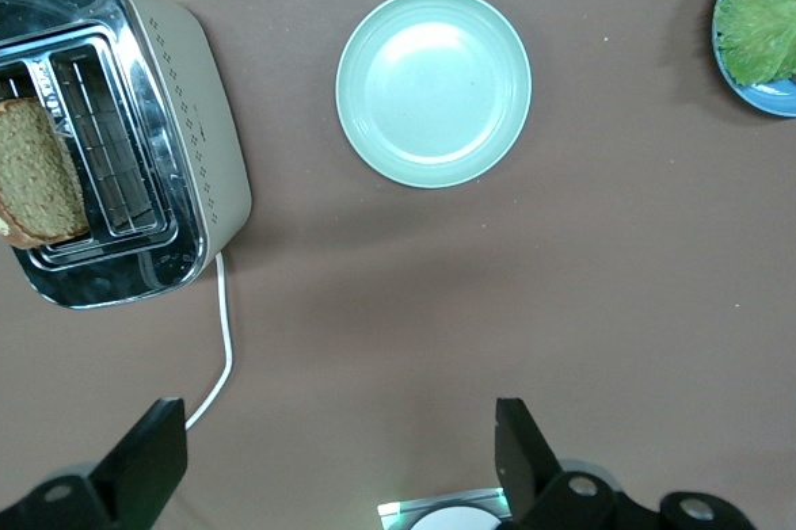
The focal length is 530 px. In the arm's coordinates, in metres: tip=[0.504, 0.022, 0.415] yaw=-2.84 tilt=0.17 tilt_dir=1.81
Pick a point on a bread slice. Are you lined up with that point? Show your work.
Bread slice: pixel (14, 164)
Spot straight below the gripper: (370, 166)
Offset right in the picture ≈ -0.244 m
Offset up in the picture ≈ 0.043 m
Picture right, in the arm's axes = (cos(yaw), sin(yaw)) = (cos(-2.84), sin(-2.84)) = (-0.955, -0.297)
Picture up, in the arm's axes = (-sin(yaw), cos(yaw)) = (0.297, -0.955)
Move = offset right × picture right + offset up × picture up = -0.244 × (-0.955, -0.297) + 0.043 × (0.297, -0.955) = (0.246, 0.031) m
Goal = tip + move = (0.504, 0.022) + (0.246, 0.031) = (0.750, 0.053) m
Length of the move = √(0.246² + 0.031²) = 0.248 m
Lined up (within 0.02 m)? 0.248 ≥ 0.02, so no
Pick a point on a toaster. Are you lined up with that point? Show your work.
Toaster: pixel (117, 61)
Spot straight below the gripper: (370, 166)
Offset right in the picture ≈ -0.176 m
Offset up in the picture ≈ 0.112 m
Picture right, in the arm's axes = (cos(yaw), sin(yaw)) = (cos(-2.84), sin(-2.84)) = (-0.955, -0.297)
Picture up, in the arm's axes = (-sin(yaw), cos(yaw)) = (0.297, -0.955)
Move = offset right × picture right + offset up × picture up = -0.176 × (-0.955, -0.297) + 0.112 × (0.297, -0.955) = (0.201, -0.055) m
Goal = tip + move = (0.504, 0.022) + (0.201, -0.055) = (0.705, -0.033) m
Length of the move = √(0.201² + (-0.055)²) = 0.208 m
Lined up (within 0.02 m)? 0.208 ≥ 0.02, so no
